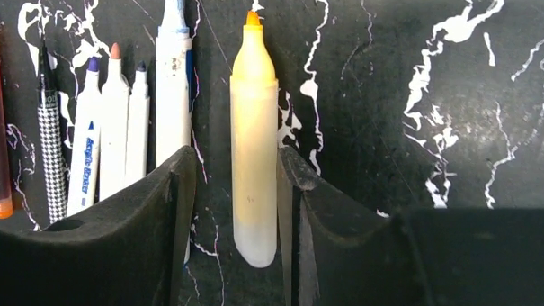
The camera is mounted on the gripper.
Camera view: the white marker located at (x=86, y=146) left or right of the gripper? left
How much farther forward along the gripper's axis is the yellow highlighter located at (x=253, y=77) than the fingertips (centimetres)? approximately 1.8 cm
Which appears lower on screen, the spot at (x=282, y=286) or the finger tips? the spot at (x=282, y=286)
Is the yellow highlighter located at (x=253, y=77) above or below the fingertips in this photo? above
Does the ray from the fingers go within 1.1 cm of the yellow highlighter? nope
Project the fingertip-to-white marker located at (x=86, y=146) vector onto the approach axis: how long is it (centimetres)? approximately 2.9 cm
